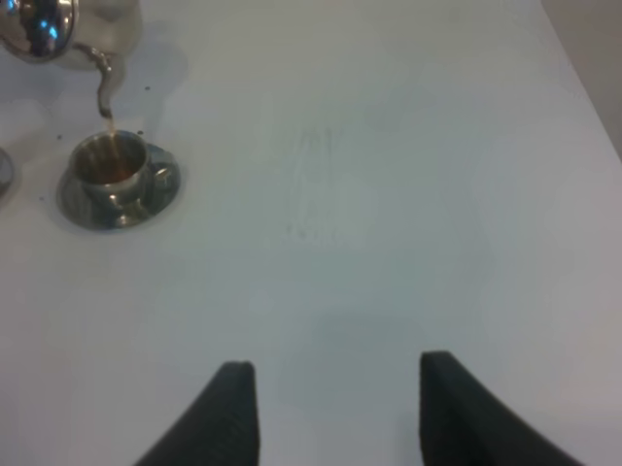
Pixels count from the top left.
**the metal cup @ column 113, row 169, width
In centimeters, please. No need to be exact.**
Roughly 5 cm

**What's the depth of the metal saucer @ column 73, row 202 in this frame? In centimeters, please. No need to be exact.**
Roughly 47 cm

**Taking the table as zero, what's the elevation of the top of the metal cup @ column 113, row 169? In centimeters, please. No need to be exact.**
Roughly 5 cm

